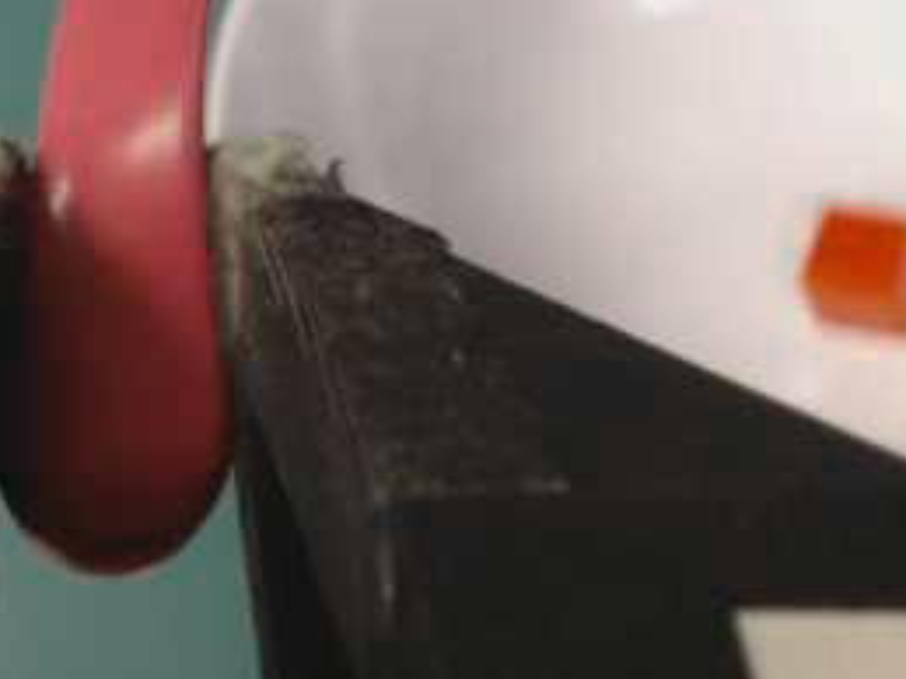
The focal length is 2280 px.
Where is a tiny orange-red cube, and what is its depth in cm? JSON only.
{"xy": [858, 264], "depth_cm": 34.6}
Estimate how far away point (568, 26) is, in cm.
38.2
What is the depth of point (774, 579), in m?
0.08
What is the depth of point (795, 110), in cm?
37.3
